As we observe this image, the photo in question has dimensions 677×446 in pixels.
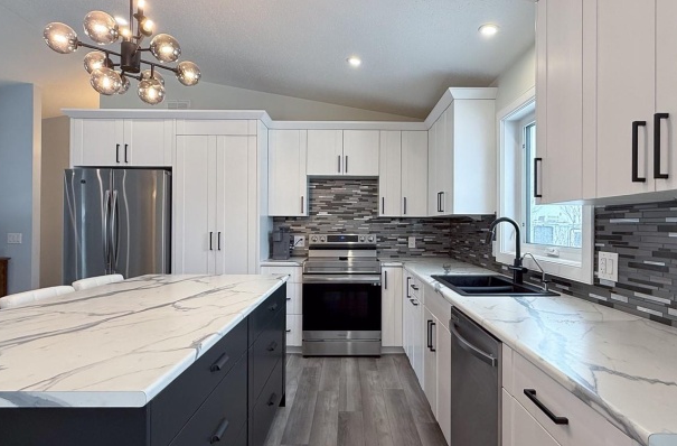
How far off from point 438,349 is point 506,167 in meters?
1.41

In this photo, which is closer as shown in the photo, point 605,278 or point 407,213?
point 605,278

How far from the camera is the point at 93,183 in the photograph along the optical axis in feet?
11.7

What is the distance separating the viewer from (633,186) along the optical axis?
39.7 inches

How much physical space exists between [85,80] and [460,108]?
452 centimetres

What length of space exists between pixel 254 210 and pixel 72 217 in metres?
1.64

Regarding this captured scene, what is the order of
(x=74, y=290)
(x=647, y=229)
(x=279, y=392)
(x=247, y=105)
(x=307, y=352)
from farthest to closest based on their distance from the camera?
(x=247, y=105)
(x=307, y=352)
(x=279, y=392)
(x=74, y=290)
(x=647, y=229)

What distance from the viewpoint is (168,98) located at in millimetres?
4409

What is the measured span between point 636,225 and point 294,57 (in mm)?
2759

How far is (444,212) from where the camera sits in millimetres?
3132

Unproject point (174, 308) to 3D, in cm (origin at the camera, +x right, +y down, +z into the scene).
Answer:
(-65, 34, 154)

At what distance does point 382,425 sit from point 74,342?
6.12 feet

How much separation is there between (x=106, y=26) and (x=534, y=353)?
2.18m

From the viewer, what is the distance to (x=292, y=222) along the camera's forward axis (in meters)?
4.25

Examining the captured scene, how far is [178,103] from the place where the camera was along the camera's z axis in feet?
13.4

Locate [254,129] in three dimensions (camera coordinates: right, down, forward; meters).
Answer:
(-0.80, -0.91, 3.69)

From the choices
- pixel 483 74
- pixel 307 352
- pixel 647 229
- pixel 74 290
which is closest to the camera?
pixel 647 229

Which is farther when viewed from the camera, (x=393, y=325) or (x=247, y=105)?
(x=247, y=105)

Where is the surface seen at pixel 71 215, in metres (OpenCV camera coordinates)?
(-2.45, -0.07, 3.57)

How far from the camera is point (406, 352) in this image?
3343 millimetres

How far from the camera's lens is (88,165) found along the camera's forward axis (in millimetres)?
3741

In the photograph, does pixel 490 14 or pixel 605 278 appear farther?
pixel 490 14

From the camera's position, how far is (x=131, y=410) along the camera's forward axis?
0.81m
